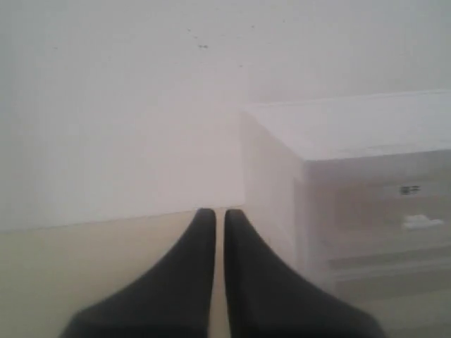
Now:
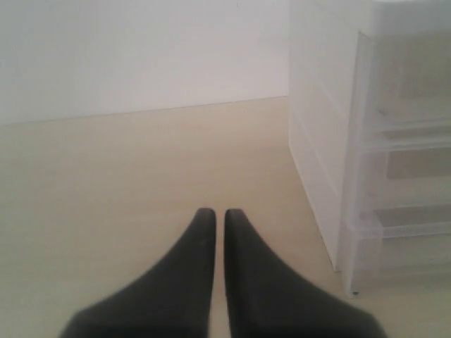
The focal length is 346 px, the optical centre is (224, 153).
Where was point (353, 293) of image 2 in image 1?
out of view
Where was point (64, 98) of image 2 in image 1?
[28, 212]
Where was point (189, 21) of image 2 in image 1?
[159, 141]
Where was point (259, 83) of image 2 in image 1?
[223, 195]
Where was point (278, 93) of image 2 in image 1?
[241, 204]
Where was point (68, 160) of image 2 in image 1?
[23, 279]
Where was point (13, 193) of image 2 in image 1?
out of view
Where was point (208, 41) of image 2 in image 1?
[176, 157]
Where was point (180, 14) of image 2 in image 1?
[150, 135]
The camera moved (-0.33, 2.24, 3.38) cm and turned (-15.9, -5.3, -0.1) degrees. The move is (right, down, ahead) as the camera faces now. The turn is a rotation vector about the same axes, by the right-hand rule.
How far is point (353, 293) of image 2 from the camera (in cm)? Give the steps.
Match in image 1: out of view, so can't triangulate
Depth: about 29.7 cm
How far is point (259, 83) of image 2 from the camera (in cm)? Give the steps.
Match in image 1: (223, 195)
Lens distortion: small
Corrected for the turn = (223, 195) rotated by (15.9, 5.3, 0.1) degrees = (255, 98)
Shift in y = 98 - 83 = 15 px
Pixels from centre = 98 - 153 = -55 px
Depth = (focal length * move down - pixels from centre * move ahead) / shift = (346 * 2.24 - (-55) * 3.38) / 15 = (775.04 - (-185.9)) / 15 = 960.94 / 15 = 64.1 cm
